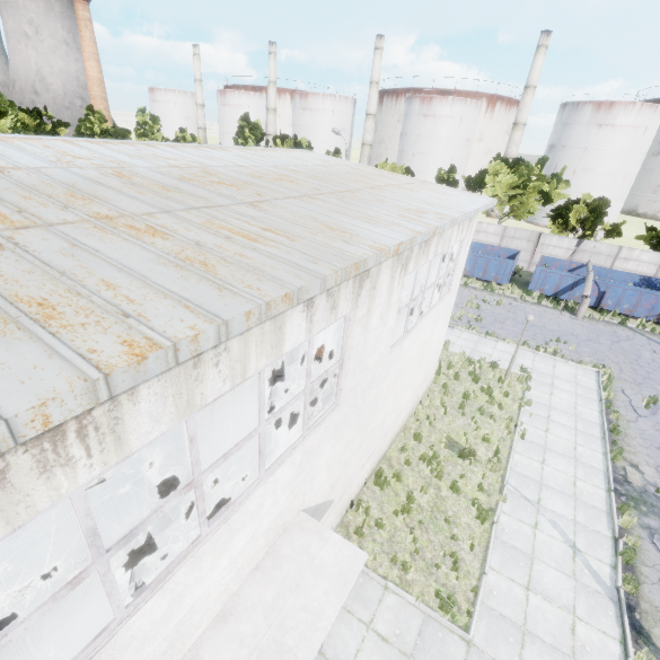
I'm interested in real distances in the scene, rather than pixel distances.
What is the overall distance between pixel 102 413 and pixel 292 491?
4476mm

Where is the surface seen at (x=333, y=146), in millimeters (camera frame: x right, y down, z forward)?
(701, -37588, 74642)

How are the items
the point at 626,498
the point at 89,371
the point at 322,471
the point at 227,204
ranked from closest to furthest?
the point at 89,371 → the point at 227,204 → the point at 322,471 → the point at 626,498

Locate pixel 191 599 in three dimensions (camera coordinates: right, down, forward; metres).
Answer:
(-1.81, 3.52, 4.63)

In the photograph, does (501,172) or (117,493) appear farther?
(501,172)

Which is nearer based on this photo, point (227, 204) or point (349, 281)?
point (349, 281)

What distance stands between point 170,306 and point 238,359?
1107 millimetres

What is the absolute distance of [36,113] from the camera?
66.8 metres

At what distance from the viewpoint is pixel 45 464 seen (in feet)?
8.09

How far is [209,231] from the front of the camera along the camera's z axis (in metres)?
4.76

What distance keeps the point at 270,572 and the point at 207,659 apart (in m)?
1.38

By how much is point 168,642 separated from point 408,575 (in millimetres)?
6514

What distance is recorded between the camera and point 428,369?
1453cm

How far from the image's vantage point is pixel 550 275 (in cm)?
2805

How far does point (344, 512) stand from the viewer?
1022 centimetres

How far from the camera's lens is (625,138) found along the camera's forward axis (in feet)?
165

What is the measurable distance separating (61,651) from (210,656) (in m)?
4.64

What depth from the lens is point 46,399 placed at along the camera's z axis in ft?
6.42

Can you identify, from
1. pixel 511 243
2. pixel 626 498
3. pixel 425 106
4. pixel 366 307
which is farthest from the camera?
pixel 425 106

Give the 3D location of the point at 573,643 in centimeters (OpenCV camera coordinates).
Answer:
(551, 710, 810)

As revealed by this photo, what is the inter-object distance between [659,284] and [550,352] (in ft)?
51.5

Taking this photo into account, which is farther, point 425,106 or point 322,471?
point 425,106

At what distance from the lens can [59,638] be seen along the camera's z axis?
7.23 m
